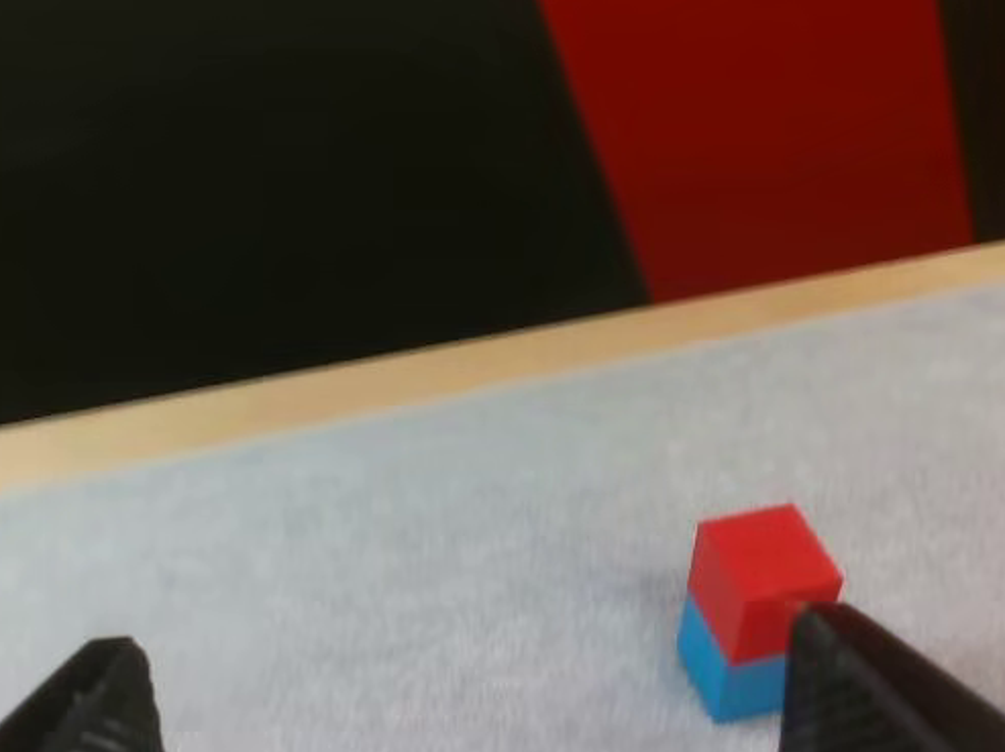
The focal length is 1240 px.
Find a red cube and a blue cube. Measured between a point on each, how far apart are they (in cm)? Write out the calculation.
Red cube: at (765, 571), depth: about 46.0 cm
Blue cube: at (730, 677), depth: about 47.9 cm
Offset across the image: about 4.5 cm
Depth offset = 47.9 - 46.0 = 1.9 cm
Total distance = sqrt(offset across the image^2 + depth offset^2) = sqrt(4.5^2 + 1.9^2) = 4.9 cm
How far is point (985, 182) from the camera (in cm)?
112.2
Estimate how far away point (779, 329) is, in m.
0.690
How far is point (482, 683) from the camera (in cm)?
51.8
